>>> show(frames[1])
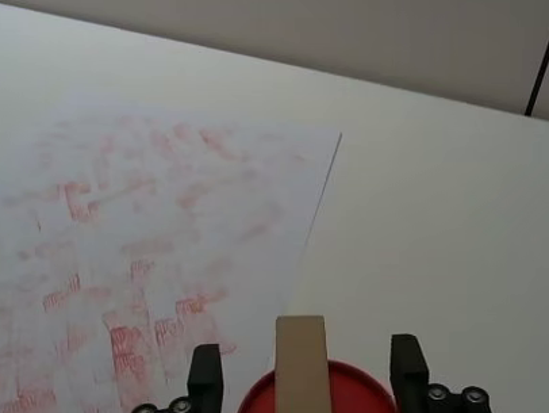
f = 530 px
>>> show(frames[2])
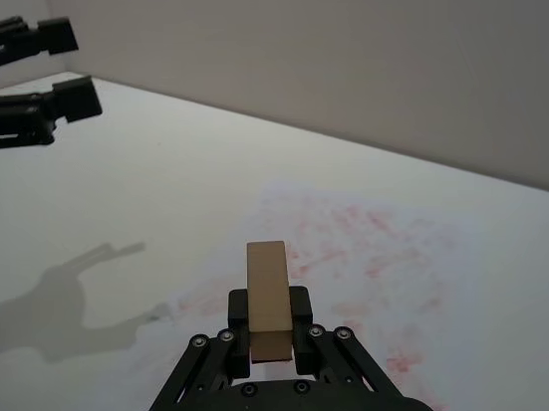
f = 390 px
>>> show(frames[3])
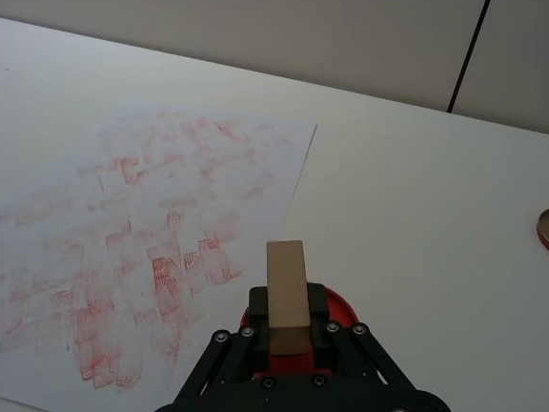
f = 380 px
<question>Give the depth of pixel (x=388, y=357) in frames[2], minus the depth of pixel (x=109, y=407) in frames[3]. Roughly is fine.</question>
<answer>8cm</answer>
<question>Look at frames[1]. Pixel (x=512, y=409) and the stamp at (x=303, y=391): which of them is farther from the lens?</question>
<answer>pixel (x=512, y=409)</answer>
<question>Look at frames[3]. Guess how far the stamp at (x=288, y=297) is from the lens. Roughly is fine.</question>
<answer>16cm</answer>
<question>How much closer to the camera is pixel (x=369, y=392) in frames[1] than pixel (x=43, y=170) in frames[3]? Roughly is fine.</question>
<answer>9cm</answer>
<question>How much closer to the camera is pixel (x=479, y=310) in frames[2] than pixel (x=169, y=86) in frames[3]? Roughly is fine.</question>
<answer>14cm</answer>
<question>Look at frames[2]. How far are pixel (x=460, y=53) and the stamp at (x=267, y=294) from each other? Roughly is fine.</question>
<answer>35cm</answer>
